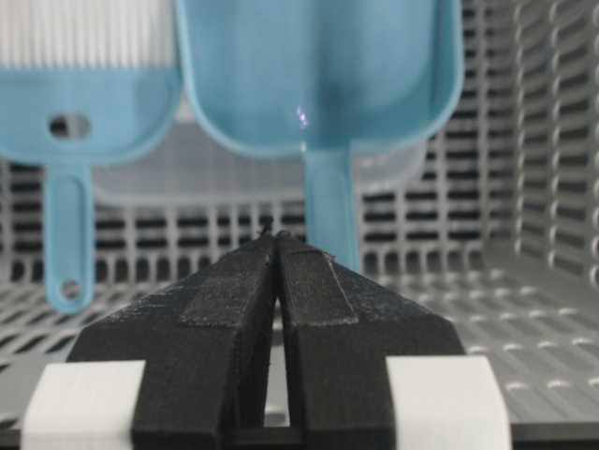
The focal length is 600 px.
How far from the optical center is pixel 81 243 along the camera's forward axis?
339mm

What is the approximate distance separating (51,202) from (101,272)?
0.084 m

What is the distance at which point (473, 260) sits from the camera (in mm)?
411

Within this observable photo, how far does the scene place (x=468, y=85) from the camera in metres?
0.412

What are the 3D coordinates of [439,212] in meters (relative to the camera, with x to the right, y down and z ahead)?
(0.104, -0.006, 0.410)

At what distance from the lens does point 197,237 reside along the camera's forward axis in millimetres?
406

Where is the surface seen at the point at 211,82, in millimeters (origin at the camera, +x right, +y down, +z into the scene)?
(-42, -76, 325)

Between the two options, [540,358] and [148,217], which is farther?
[148,217]

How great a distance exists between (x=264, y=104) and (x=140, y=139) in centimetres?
7.0

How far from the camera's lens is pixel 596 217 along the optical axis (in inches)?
12.47

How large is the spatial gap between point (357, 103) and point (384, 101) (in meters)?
0.014

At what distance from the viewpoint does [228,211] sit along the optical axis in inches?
15.80

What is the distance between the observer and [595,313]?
30.7 cm

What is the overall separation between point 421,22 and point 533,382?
19.1 cm

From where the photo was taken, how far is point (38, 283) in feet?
1.321

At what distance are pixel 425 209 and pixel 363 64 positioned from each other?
0.412 ft

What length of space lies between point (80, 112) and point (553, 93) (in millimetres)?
272

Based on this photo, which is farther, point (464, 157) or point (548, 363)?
point (464, 157)

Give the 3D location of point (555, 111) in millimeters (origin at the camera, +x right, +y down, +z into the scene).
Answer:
(156, -64, 348)

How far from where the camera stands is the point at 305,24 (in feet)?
1.063
